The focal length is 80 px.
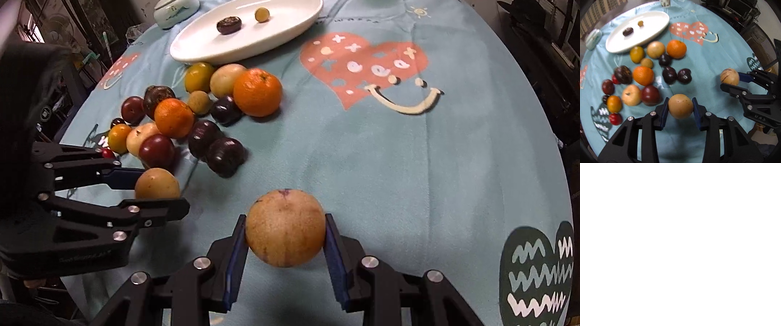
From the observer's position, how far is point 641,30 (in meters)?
0.21

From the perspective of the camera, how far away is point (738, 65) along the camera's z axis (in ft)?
0.61

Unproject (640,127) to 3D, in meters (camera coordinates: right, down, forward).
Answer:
(-0.043, 0.052, 0.063)

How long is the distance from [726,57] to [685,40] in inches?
5.23

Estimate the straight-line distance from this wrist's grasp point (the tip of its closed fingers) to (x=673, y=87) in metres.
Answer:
0.04

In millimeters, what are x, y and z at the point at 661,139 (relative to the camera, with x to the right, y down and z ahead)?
(-39, 124, 119)

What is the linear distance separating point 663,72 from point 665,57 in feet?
0.12

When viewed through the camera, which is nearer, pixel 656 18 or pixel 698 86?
pixel 698 86

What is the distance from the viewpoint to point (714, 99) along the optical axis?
156 millimetres

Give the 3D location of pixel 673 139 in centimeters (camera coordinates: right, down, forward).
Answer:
(-1.4, 12.3, 12.1)

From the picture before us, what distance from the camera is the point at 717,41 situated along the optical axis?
217 mm

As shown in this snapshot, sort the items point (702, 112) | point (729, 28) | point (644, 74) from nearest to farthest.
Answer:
point (702, 112) < point (644, 74) < point (729, 28)

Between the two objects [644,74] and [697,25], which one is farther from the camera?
[697,25]

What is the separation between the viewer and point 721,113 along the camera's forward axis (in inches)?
5.61

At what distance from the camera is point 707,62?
18.7 cm

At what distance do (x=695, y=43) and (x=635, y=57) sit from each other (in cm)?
16.8

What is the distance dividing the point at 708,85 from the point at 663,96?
0.10 m

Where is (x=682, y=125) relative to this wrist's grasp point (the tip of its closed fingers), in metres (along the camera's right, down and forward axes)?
(0.004, 0.057, 0.003)

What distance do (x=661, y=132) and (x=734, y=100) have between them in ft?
0.60

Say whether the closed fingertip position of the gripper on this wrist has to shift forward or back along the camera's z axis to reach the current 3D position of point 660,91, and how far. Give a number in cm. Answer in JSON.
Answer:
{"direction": "forward", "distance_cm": 2.5}

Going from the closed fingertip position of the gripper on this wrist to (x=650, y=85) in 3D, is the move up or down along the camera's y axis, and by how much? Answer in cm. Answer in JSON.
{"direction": "up", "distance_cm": 2.3}

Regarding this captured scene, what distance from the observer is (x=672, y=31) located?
0.702 feet

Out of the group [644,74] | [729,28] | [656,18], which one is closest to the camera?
[644,74]

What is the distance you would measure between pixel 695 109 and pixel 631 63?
186 millimetres

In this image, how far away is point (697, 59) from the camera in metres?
0.19

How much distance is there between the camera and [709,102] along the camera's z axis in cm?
15.3
